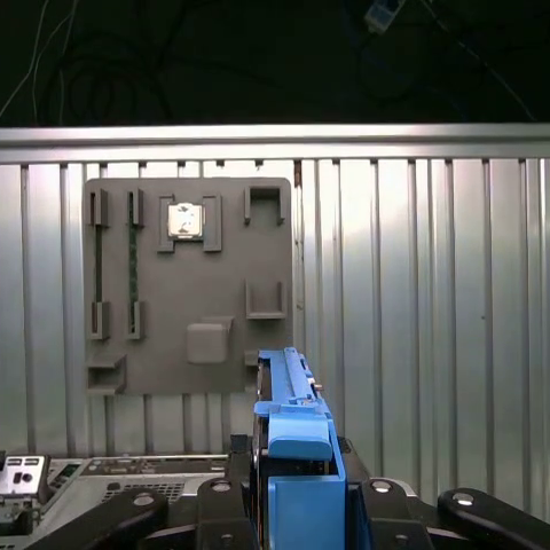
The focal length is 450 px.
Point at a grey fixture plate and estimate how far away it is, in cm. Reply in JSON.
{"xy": [191, 282], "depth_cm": 45.7}
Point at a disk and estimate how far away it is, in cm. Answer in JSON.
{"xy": [290, 417], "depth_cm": 13.4}
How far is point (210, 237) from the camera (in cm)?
44.8
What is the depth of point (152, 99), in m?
1.300
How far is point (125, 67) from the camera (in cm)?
129.7
